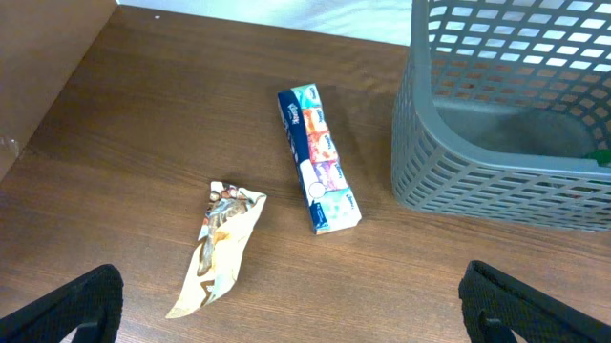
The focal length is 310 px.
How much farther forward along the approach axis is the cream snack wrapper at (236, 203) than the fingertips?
About 13.3 inches
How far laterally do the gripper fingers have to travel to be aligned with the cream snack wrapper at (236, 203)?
4.3 inches left
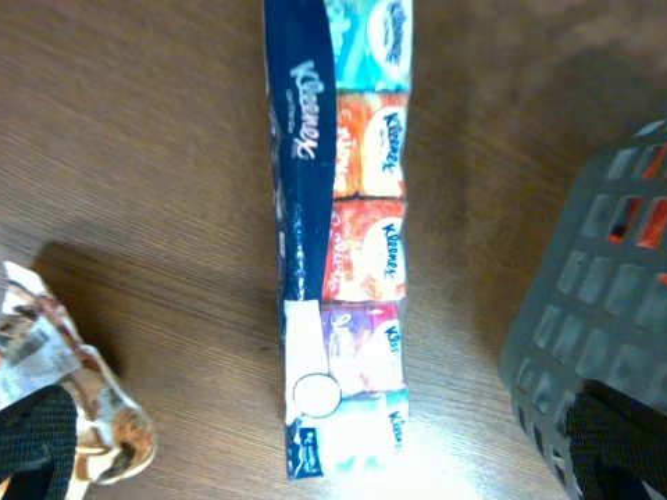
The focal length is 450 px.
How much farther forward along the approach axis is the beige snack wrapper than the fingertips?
About 4.8 inches
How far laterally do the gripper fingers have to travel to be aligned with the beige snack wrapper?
6.5 inches left
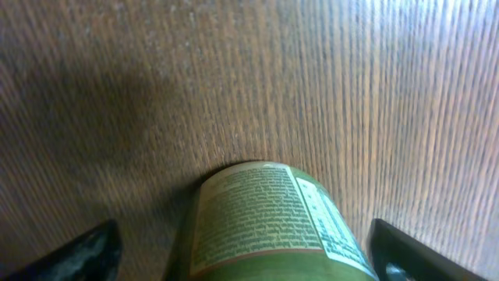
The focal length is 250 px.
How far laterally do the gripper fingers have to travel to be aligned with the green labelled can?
0.2 inches right
